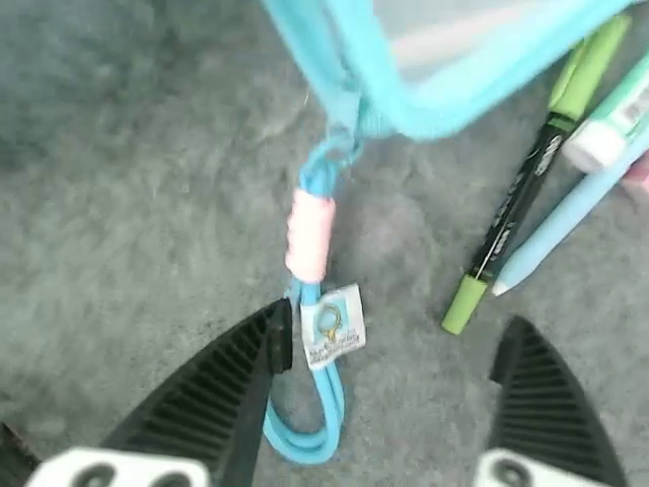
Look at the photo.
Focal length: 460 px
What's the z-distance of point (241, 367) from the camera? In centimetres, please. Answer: 10.1 cm from the camera.
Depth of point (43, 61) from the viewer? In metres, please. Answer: Approximately 0.165 m.
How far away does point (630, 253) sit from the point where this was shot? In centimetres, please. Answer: The camera is 20.9 cm from point (630, 253).
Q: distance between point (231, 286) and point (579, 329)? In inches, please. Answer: About 6.3 in apart.
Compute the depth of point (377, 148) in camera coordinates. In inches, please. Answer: 7.3 in, roughly.
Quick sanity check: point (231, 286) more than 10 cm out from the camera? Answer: yes
